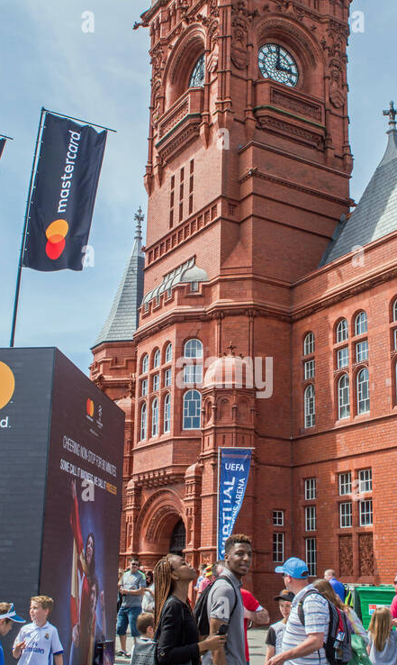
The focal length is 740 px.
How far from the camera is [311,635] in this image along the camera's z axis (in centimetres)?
545

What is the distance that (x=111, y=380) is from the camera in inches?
1477

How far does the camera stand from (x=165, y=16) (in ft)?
126

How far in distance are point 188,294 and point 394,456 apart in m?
11.2

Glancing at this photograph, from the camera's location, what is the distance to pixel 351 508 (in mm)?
24931

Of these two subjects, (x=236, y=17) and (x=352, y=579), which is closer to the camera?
(x=352, y=579)

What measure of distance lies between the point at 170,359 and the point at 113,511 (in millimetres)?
15093

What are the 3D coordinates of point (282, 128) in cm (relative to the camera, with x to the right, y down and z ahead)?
(365, -874, 3300)

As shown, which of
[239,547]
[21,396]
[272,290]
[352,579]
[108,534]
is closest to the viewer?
[239,547]

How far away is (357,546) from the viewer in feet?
79.4

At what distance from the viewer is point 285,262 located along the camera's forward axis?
1205 inches

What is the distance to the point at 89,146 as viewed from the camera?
15.1m

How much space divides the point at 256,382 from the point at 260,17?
54.9 feet

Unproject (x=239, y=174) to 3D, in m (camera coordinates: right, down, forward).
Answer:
(1.73, -6.57, 31.90)

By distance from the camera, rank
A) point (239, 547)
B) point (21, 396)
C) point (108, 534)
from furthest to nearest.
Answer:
point (108, 534) > point (21, 396) > point (239, 547)

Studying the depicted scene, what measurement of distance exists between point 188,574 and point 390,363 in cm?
2069

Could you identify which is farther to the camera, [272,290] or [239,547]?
[272,290]

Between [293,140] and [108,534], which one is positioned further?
[293,140]

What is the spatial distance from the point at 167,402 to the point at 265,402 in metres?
4.22

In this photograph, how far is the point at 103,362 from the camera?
38296 mm

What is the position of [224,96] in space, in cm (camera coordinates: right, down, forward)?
(112, -974, 3209)

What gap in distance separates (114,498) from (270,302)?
15508 millimetres

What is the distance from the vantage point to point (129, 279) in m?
41.9
